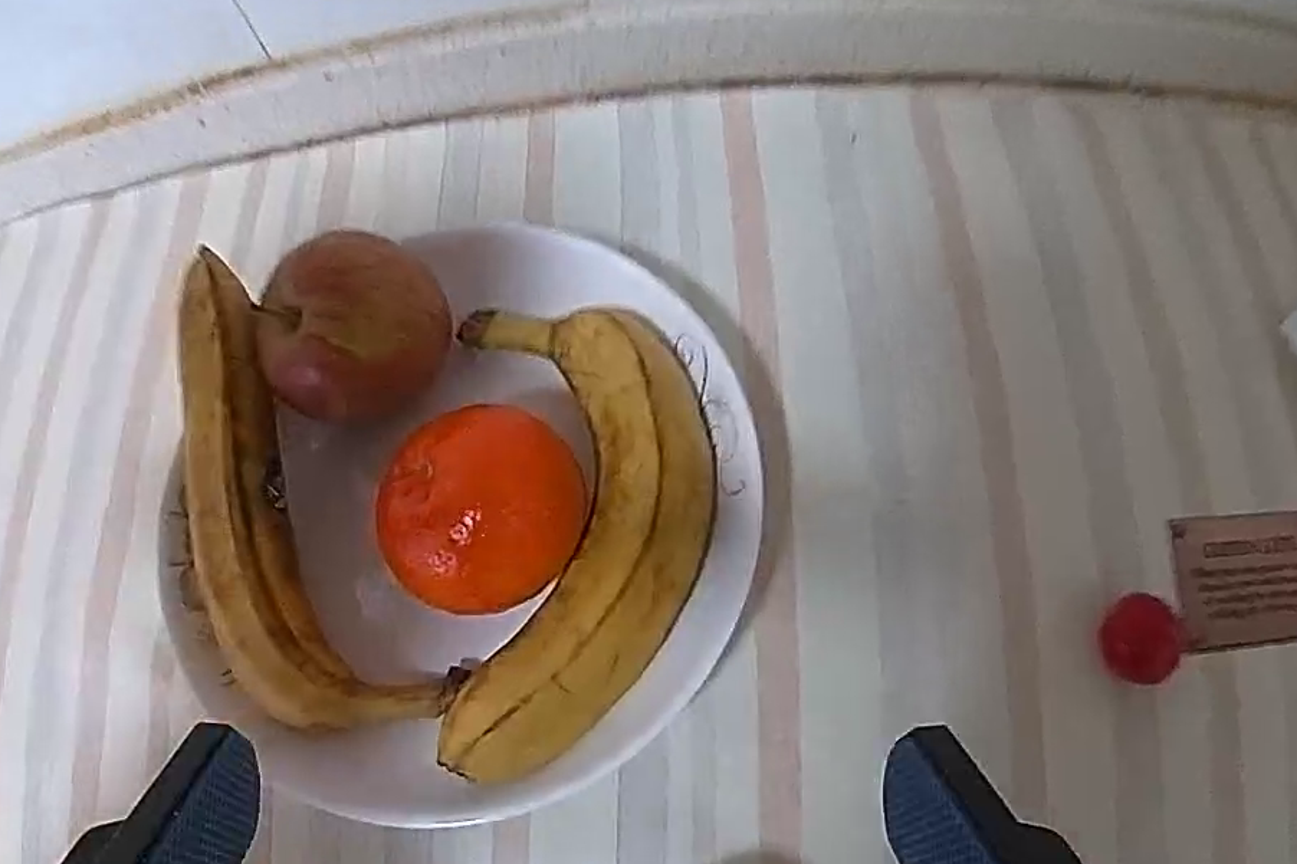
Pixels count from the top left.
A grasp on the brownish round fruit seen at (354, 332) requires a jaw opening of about 6.5 cm.
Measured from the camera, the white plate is 26.4 cm away.
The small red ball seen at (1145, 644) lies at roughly 23.5 cm from the camera.
